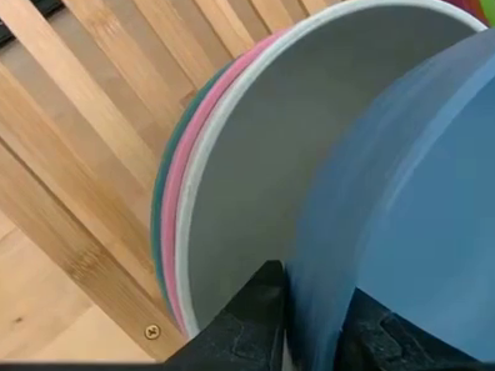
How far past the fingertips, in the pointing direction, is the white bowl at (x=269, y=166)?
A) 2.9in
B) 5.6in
A)
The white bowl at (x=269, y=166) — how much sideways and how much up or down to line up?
0.2in to the left / 0.5in up
